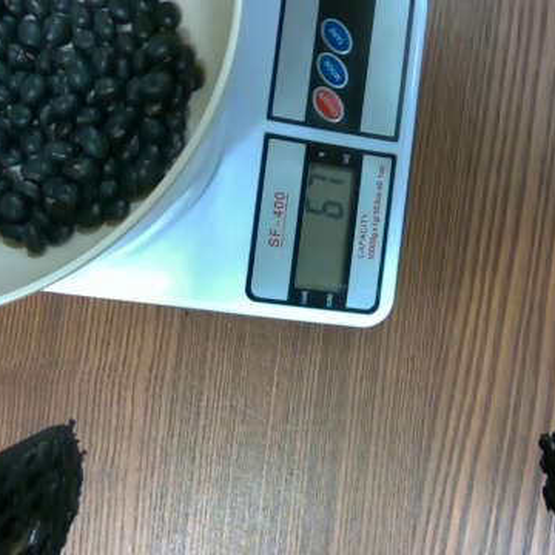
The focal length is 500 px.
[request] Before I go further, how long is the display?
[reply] 51 mm
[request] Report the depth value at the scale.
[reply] 201 mm
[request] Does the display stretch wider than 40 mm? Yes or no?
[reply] no
